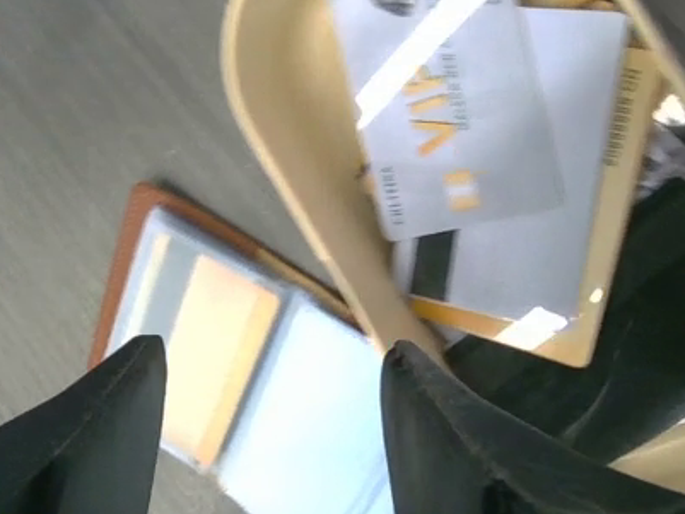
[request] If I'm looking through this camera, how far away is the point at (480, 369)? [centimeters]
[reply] 22.8 centimeters
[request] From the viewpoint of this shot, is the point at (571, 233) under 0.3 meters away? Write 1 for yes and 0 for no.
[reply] 1
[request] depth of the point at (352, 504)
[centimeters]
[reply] 26.5 centimeters
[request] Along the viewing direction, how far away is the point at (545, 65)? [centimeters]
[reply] 19.8 centimeters
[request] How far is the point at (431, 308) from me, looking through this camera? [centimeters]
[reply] 22.9 centimeters
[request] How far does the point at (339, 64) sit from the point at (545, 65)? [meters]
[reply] 0.068 meters
